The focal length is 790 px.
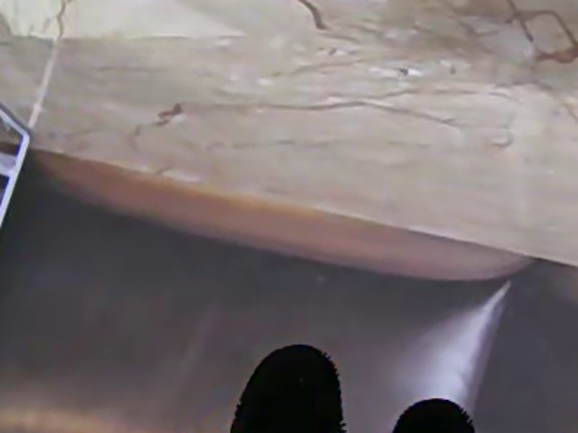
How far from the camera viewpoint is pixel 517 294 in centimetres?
49.5

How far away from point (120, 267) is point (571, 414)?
0.32 meters

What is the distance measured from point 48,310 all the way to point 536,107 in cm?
42.2

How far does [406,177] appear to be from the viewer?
0.40 metres

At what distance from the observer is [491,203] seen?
404 millimetres

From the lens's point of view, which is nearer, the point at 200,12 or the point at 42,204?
the point at 200,12

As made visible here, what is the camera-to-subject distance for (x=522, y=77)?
245mm

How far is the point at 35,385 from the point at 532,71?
0.44 m

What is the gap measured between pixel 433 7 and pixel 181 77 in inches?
6.35

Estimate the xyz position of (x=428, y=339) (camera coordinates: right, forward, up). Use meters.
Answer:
(0.091, 0.504, -0.080)

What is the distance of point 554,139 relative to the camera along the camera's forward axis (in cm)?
28.8

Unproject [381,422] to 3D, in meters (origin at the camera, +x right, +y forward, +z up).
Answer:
(0.060, 0.493, -0.131)

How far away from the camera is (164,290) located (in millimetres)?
569

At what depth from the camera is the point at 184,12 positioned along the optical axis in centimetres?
27.1

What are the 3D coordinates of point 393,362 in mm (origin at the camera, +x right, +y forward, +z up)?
(69, 505, -95)

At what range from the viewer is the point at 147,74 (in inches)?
14.65

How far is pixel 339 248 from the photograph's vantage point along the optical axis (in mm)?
541

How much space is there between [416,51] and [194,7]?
0.234ft
